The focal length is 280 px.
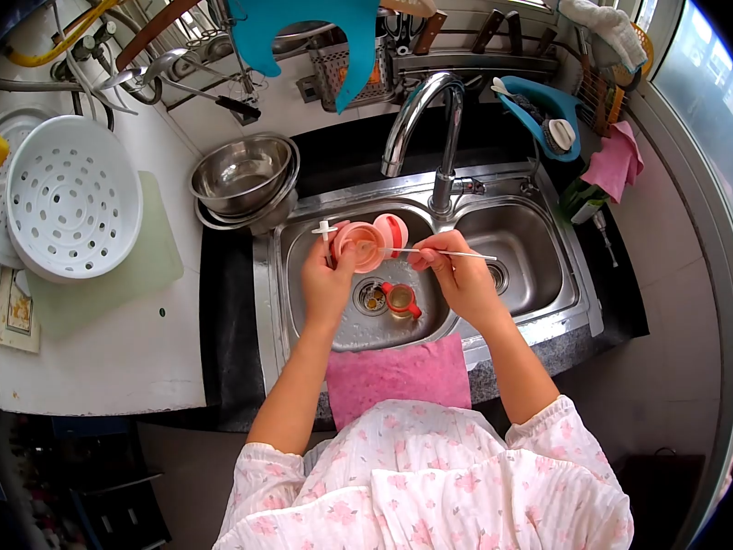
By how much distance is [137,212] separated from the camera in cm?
27.8

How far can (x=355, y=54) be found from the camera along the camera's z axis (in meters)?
0.30

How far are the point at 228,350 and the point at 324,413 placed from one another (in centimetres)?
25.9

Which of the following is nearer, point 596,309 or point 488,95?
point 596,309

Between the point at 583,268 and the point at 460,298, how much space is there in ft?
1.65

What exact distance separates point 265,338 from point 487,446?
0.48 meters

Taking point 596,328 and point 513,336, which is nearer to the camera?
point 513,336

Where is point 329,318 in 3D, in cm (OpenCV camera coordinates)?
(-4.5, 5.2, 33.5)

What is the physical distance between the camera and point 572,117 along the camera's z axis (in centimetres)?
42.2

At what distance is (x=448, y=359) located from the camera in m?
0.51

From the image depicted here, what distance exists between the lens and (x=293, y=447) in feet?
0.99

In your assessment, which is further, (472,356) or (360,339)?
(360,339)

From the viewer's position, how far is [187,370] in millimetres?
442

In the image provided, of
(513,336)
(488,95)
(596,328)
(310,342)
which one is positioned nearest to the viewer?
(513,336)

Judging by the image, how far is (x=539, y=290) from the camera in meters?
0.68

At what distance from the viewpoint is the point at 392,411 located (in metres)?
0.38

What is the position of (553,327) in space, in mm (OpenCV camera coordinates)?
(413, 114, 512)

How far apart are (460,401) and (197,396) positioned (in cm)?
52.3

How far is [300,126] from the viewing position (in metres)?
0.61

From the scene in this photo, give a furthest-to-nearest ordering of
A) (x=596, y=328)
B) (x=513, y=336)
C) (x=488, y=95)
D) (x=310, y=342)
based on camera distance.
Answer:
(x=488, y=95), (x=596, y=328), (x=310, y=342), (x=513, y=336)

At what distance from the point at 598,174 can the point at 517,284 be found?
402 millimetres

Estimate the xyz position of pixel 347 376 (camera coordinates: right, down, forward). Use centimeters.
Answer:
(-3.7, 19.9, 52.9)

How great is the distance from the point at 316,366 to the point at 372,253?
0.17 metres
